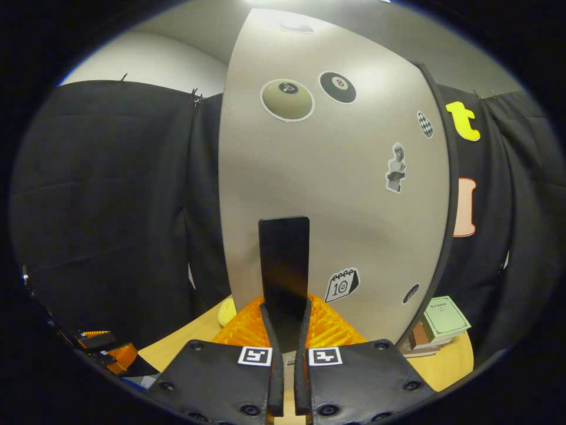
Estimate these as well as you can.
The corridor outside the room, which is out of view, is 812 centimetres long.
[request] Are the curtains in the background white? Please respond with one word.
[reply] No
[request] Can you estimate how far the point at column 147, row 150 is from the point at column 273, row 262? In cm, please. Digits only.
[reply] 114.7
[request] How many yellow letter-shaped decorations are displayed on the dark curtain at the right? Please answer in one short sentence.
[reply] There is one yellow letter-shaped decoration.
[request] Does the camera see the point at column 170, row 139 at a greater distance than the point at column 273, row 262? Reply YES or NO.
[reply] YES.
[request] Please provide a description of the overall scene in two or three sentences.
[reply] A large, light grey panel decorated with several stickers stands upright on a wooden table, with a black gripper in the foreground. Black curtains hang in the background, with a yellow letter and a pink letter visible on the right. A stack of books rests on the table to the right of the panel.
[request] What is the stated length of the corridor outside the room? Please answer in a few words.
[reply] 812 centimetres
